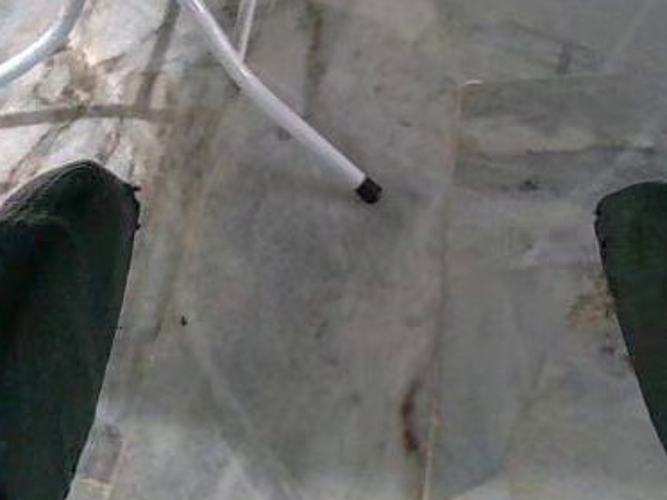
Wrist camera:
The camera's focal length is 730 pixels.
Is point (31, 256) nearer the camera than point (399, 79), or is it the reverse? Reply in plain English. Of point (31, 256) and point (399, 79), nearest the camera position is point (31, 256).
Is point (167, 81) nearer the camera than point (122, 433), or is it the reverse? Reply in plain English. Of point (167, 81) and point (122, 433), nearest the camera position is point (122, 433).
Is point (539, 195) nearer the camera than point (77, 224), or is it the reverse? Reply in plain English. Of point (539, 195) and point (77, 224), nearest the camera position is point (77, 224).
